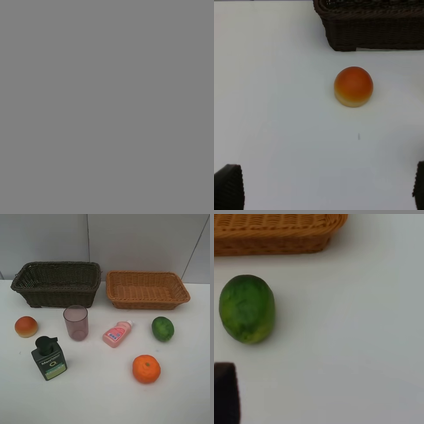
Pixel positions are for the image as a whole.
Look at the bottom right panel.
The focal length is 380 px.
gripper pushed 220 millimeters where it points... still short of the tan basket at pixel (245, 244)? Yes
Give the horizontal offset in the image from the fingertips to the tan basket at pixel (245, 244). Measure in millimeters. 155 millimeters to the left
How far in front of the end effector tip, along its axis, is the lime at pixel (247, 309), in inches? 10.7 inches
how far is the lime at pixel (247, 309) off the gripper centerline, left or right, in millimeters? 123 millimeters to the left
